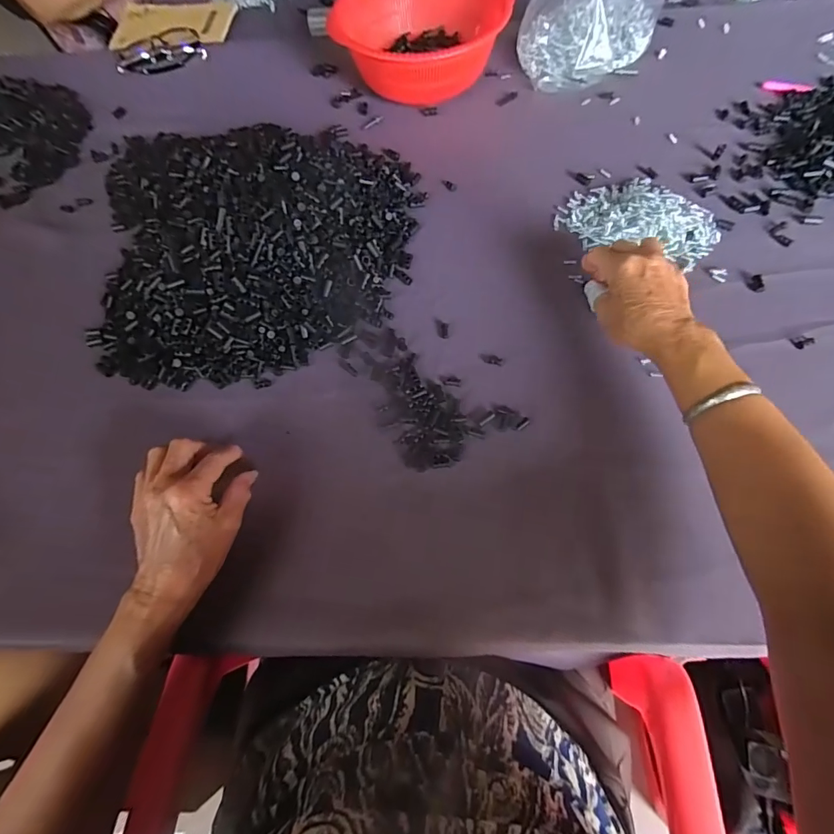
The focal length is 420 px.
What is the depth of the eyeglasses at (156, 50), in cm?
72.1
